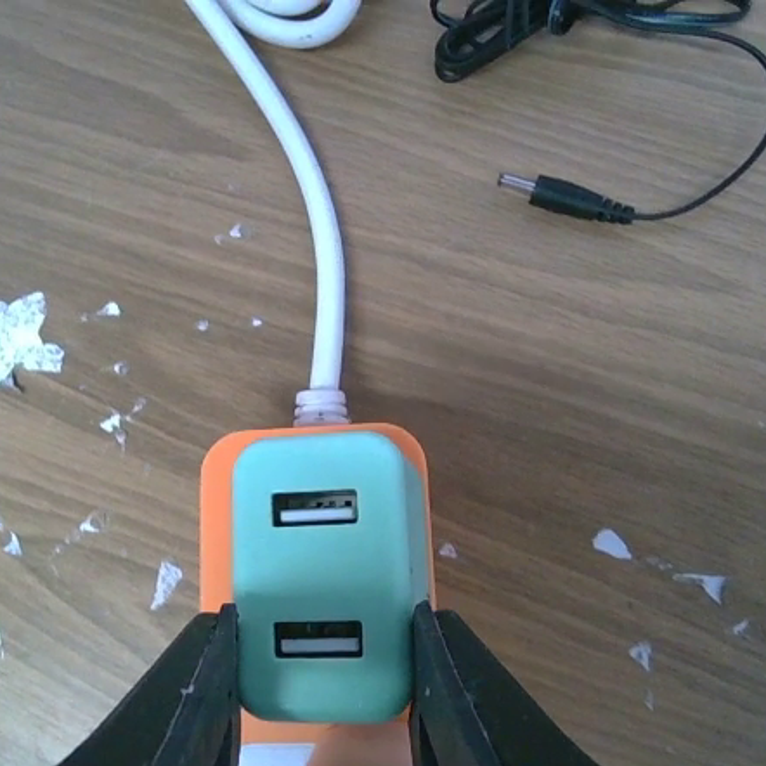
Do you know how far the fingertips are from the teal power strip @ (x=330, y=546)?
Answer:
About 16 millimeters.
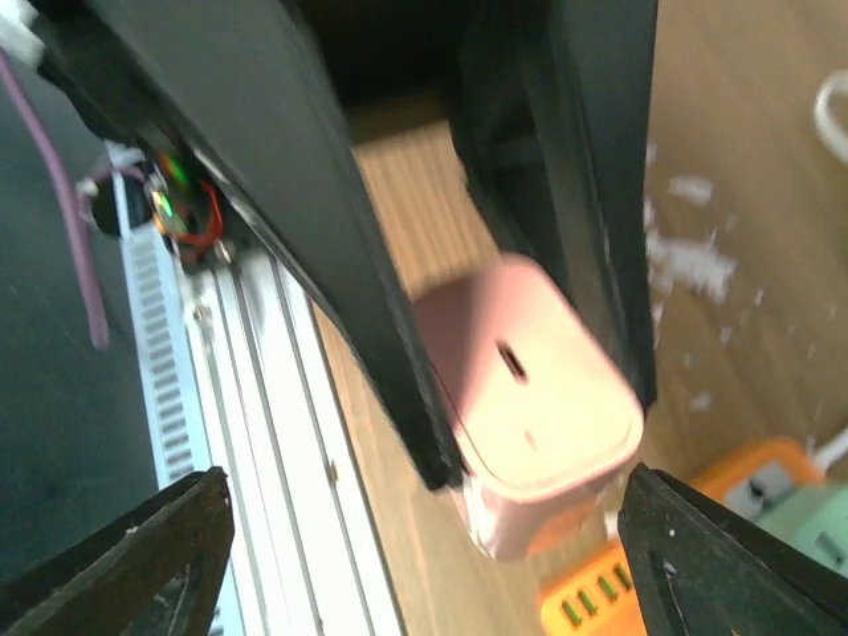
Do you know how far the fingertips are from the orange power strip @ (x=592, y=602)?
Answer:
About 211 millimeters.
